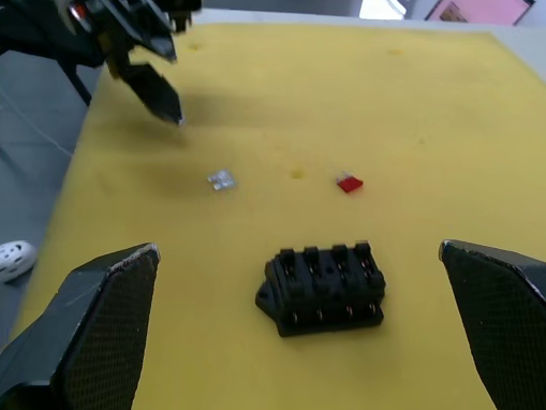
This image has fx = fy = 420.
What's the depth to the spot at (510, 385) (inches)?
About 3.0 in from the camera.
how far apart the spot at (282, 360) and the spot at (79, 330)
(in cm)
Around 18.4 cm, point to point.
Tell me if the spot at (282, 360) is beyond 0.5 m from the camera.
No
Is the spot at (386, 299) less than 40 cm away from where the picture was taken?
Yes
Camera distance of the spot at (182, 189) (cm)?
32.0 cm from the camera.
